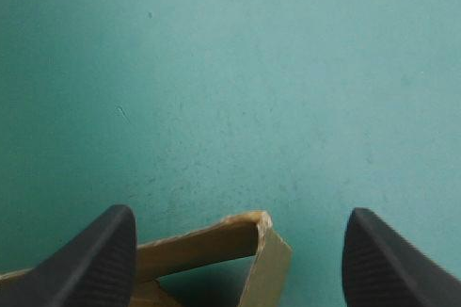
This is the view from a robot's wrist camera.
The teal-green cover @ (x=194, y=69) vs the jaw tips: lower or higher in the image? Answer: higher
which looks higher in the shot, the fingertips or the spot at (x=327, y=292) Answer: the fingertips
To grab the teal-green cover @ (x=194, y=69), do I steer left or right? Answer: left
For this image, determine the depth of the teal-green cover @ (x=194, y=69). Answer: about 397 millimeters
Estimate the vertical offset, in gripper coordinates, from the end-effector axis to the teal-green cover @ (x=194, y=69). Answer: down by 29 millimeters
